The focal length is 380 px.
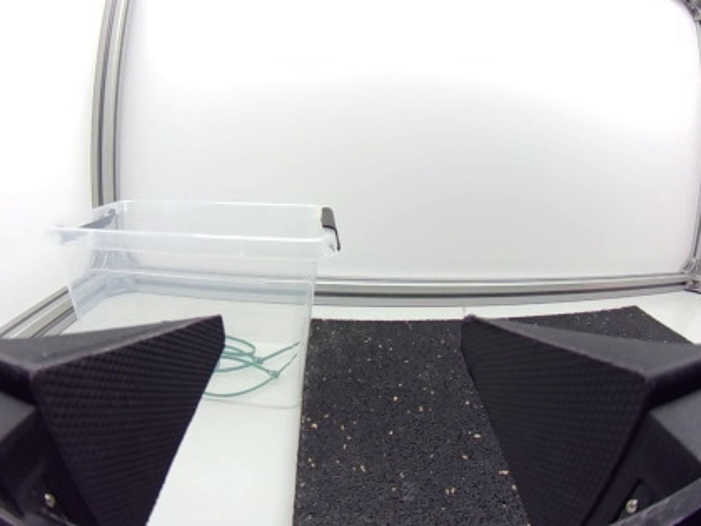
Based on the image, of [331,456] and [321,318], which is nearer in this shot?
[331,456]

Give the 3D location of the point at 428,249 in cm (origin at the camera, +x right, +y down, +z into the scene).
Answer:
(13.5, -2.2, 64.9)

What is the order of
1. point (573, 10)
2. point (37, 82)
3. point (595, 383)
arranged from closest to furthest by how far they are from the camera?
point (595, 383), point (37, 82), point (573, 10)

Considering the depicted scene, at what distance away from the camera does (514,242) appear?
65.7cm

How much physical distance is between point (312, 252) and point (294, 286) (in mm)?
37

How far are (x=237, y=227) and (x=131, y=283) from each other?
6.62 inches

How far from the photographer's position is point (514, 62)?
1.841 feet

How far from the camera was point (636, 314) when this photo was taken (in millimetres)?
537

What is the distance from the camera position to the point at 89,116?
19.10 inches

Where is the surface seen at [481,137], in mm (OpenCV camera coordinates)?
(228, -211, 599)

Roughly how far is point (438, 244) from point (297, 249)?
1.352 ft

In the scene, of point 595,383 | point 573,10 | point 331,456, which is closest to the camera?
point 595,383

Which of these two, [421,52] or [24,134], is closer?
[24,134]

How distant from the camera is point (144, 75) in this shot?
0.527 meters

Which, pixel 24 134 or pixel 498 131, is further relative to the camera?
pixel 498 131

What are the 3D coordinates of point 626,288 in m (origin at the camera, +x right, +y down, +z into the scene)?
(0.598, 0.071, 0.663)

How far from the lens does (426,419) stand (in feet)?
1.072

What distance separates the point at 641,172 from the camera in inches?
25.15

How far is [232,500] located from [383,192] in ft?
1.652

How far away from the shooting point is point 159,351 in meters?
0.065

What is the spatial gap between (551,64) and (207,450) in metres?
0.777

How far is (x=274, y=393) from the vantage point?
357mm

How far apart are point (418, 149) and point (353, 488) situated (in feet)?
1.680
